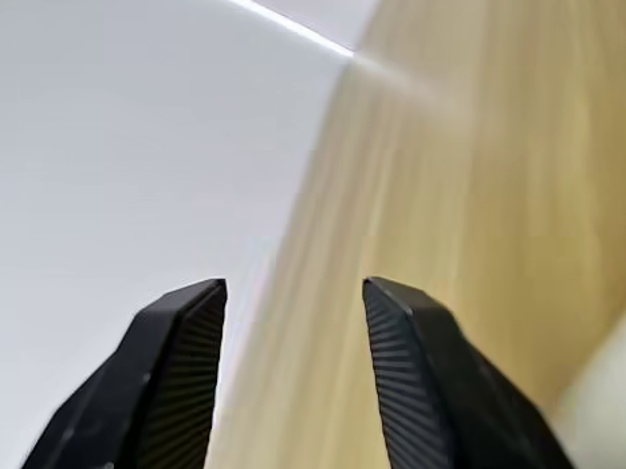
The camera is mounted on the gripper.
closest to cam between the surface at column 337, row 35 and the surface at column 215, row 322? surface at column 215, row 322
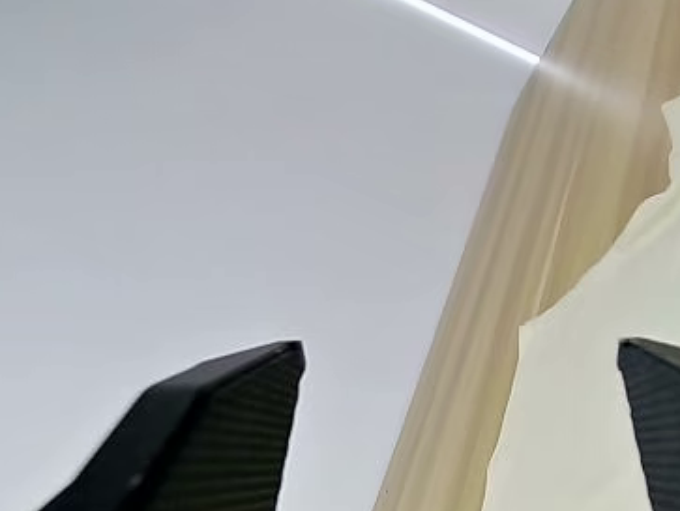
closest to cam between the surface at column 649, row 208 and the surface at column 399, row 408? surface at column 649, row 208
